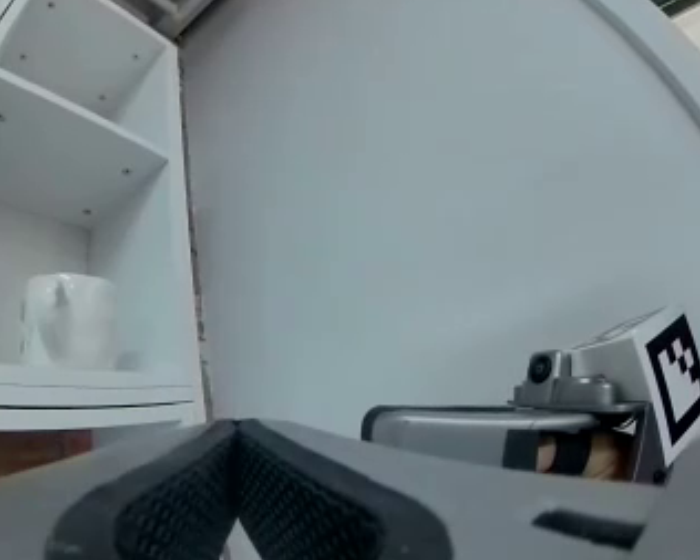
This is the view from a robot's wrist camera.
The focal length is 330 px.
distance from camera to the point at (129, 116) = 48.3 cm.
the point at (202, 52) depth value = 103.5 cm.
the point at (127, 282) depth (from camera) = 38.6 cm.
